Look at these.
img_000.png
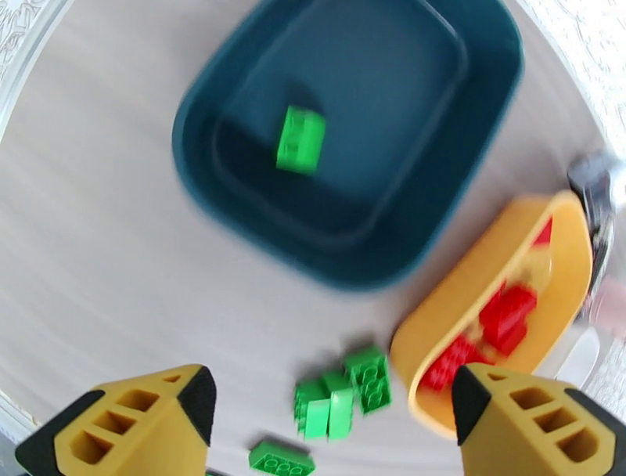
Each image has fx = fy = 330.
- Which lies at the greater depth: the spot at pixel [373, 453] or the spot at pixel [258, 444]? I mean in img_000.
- the spot at pixel [373, 453]
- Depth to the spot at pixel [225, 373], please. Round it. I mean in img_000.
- 10 in
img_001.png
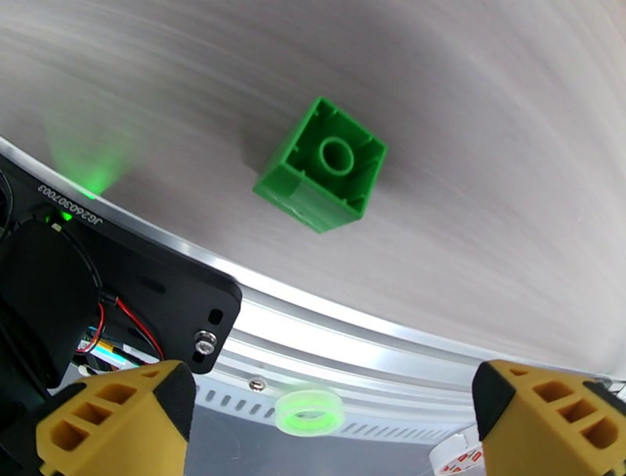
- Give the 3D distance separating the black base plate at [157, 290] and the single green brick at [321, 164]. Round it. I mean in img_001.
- 4 in
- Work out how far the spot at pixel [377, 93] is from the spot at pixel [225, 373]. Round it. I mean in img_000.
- 10 in
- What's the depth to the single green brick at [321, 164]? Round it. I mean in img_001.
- 4 in
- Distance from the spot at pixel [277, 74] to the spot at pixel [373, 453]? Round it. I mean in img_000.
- 16 in
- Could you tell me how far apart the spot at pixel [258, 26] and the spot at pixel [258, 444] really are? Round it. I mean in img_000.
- 14 in
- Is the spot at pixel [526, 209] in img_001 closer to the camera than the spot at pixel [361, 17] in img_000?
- yes
